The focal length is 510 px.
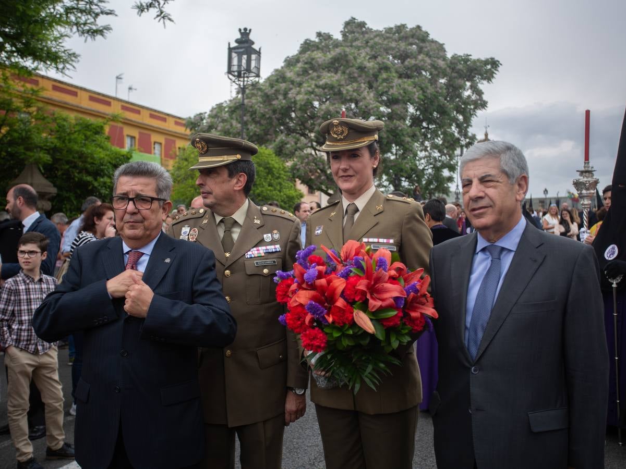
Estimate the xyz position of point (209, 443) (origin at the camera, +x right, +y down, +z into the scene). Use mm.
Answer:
(-564, 1144, 2792)

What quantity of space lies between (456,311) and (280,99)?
76.3 ft

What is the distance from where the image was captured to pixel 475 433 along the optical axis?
84.8 inches

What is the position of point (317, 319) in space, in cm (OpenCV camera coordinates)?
(2, 36, 216)

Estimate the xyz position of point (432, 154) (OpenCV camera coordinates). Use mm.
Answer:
(6161, -4123, 26320)

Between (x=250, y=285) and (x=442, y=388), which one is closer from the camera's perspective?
(x=442, y=388)

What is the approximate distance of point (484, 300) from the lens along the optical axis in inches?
87.9

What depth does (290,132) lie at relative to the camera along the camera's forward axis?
2546 centimetres

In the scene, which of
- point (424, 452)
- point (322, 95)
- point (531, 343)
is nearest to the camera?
point (531, 343)

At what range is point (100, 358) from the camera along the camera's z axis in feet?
7.54

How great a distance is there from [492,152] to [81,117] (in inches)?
617

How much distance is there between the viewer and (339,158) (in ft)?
10.2

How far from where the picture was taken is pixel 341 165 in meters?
3.09

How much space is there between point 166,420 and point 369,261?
1.16 metres

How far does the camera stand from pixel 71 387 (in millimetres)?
6279

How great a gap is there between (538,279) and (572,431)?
622mm

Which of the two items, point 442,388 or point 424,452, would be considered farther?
point 424,452

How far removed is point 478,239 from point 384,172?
22466 millimetres

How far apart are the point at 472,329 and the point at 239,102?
2495 centimetres

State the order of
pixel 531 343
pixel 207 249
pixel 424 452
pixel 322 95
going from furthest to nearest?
1. pixel 322 95
2. pixel 424 452
3. pixel 207 249
4. pixel 531 343

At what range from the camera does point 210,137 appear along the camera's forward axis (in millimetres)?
3051

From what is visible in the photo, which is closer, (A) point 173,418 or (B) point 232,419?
(A) point 173,418

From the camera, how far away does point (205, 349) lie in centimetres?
287
